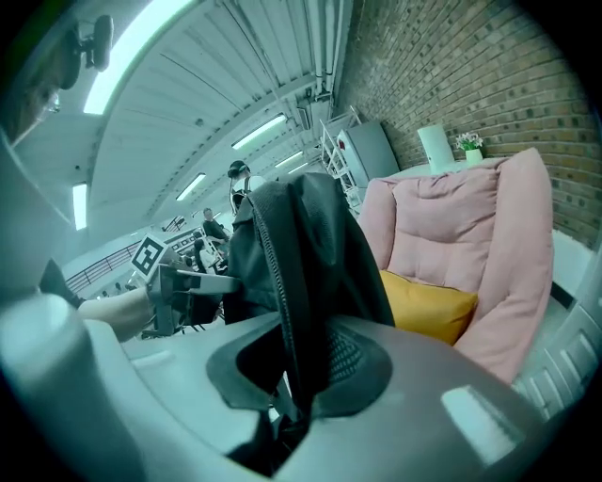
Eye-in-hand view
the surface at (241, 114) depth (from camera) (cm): 199
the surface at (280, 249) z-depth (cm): 9
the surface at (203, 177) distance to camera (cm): 287
